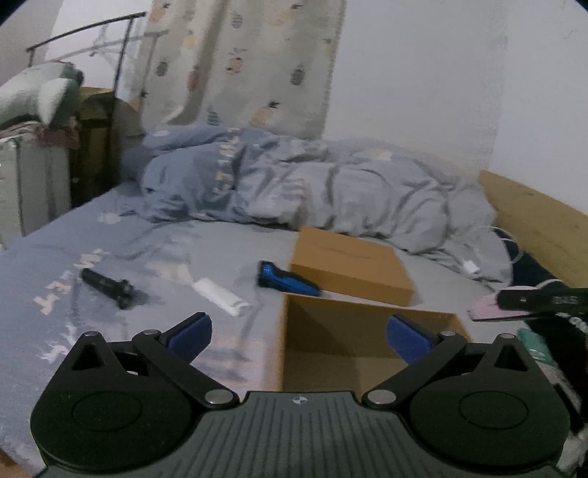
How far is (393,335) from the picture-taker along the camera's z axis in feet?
0.42

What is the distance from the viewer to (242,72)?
1.13 m

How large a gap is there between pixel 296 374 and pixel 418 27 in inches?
64.67

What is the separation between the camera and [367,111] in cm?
123.1

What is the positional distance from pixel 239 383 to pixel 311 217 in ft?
2.02

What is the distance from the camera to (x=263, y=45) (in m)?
1.07

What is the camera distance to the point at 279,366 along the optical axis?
0.26 meters

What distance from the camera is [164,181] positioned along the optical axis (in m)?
0.80

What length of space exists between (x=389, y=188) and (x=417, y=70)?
0.78 m

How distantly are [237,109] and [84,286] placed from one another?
1120mm

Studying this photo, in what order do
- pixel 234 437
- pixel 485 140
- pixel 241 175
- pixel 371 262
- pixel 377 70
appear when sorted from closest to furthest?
pixel 234 437 → pixel 371 262 → pixel 241 175 → pixel 377 70 → pixel 485 140

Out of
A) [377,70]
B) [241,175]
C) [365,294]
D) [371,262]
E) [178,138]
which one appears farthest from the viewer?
[377,70]

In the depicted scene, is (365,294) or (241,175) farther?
(241,175)

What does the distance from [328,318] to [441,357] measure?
31.5 centimetres

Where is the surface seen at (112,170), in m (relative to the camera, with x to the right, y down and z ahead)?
(-1.035, -0.437, 1.171)

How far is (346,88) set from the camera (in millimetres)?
1185

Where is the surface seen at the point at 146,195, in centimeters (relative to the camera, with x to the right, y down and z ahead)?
(-55.2, -19.5, 83.5)

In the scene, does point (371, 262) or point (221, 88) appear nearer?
point (371, 262)

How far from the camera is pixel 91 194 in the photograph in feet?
3.50

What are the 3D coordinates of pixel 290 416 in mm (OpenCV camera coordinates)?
(-3, 37, 53)

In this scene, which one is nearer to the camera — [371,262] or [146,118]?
[371,262]

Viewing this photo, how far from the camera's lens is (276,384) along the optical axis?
0.771ft

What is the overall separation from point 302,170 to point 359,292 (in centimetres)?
52.0
